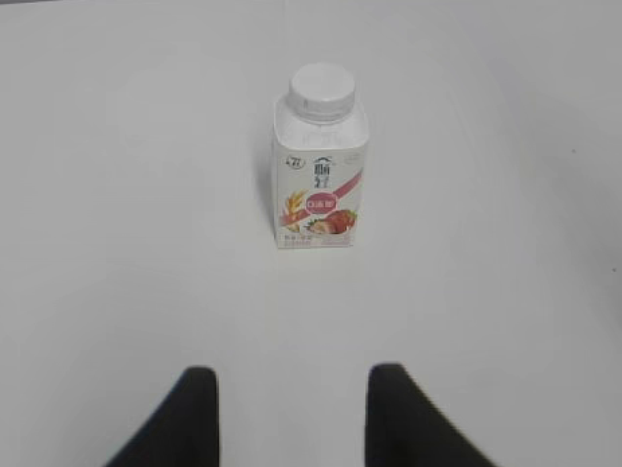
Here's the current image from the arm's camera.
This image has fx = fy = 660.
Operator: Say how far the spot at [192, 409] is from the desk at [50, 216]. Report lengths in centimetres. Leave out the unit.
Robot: 41.7
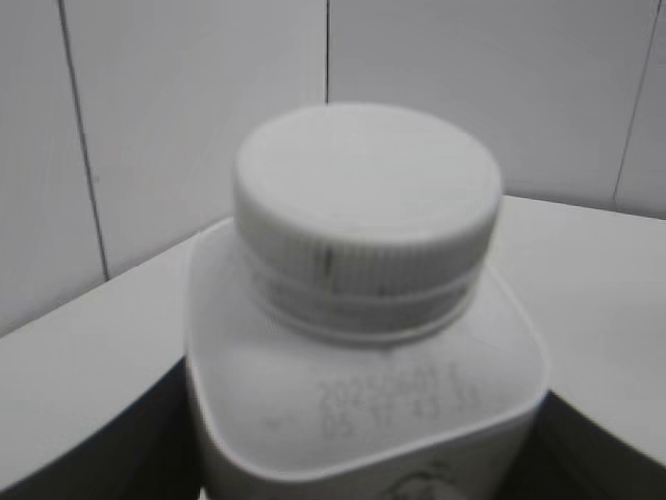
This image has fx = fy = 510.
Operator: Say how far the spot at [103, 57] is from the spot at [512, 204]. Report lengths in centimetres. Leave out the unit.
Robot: 46.0
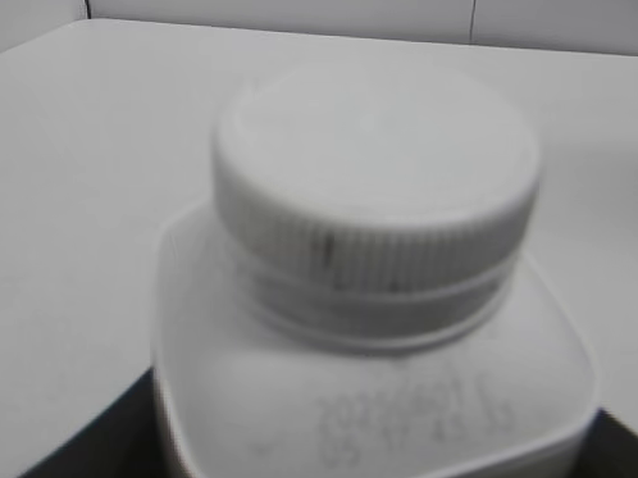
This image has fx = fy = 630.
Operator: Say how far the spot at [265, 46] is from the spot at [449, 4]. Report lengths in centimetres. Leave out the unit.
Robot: 17.0
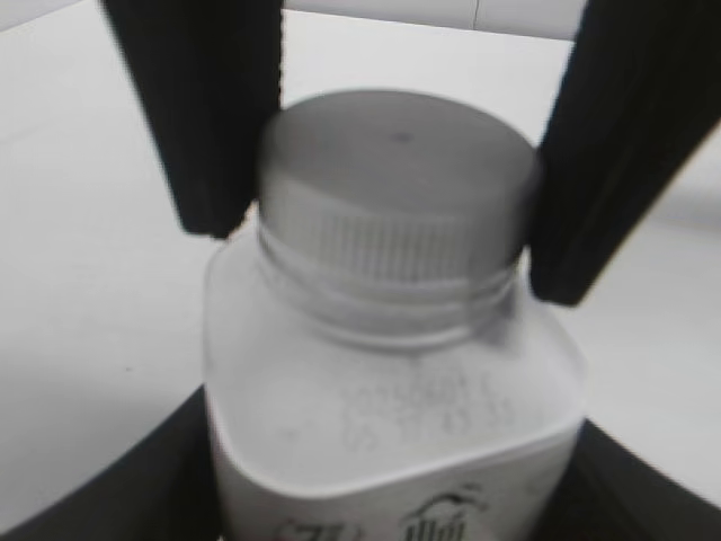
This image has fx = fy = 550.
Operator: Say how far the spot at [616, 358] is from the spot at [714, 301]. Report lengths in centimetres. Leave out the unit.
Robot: 6.6
